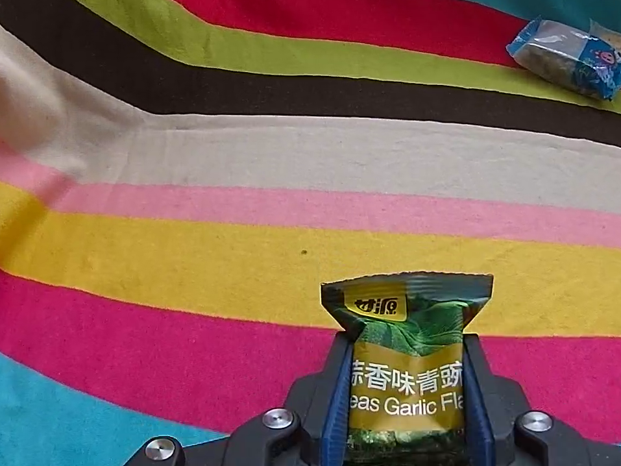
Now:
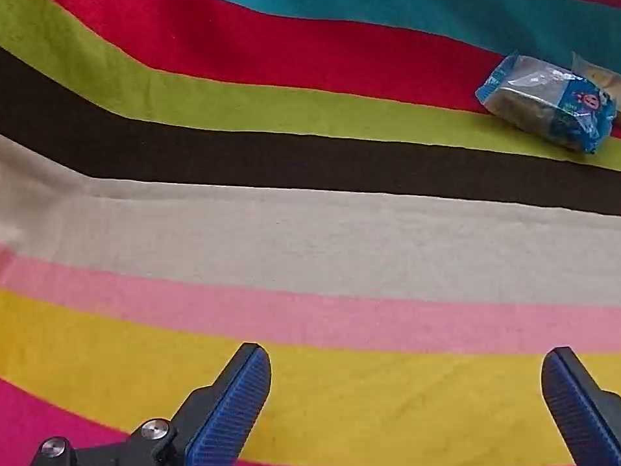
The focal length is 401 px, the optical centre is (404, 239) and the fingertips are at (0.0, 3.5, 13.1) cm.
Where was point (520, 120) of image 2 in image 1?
[545, 72]
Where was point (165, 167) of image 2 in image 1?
[228, 104]
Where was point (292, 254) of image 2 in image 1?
[355, 164]
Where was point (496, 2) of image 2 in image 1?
out of view
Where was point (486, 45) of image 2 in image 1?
[513, 11]
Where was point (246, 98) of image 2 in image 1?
[300, 50]
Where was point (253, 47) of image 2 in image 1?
[304, 8]
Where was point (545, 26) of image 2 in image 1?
out of view
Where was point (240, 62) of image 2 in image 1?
[292, 20]
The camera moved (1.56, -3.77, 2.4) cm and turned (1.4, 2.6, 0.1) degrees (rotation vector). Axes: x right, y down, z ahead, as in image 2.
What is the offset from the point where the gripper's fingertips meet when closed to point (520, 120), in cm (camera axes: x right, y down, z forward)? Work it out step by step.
Same point in image 1: (545, 72)
Lens distortion: too large to triangulate
Depth ≈ 23.8 cm
Right of the camera ≈ 7.3 cm
Down from the camera ≈ -7.5 cm
Offset = (right, down, depth) - fingertips = (7.3, -7.5, 23.8) - (0.0, 3.5, 13.1) = (7.3, -11.0, 10.7) cm
Between the fingers? no
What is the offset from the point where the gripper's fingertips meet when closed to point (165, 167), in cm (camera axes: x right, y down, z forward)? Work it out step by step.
Same point in image 1: (228, 104)
Lens distortion: too large to triangulate
Depth ≈ 19.3 cm
Right of the camera ≈ -13.4 cm
Down from the camera ≈ -4.0 cm
Offset = (right, down, depth) - fingertips = (-13.4, -4.0, 19.3) - (0.0, 3.5, 13.1) = (-13.4, -7.5, 6.2) cm
Between the fingers? no
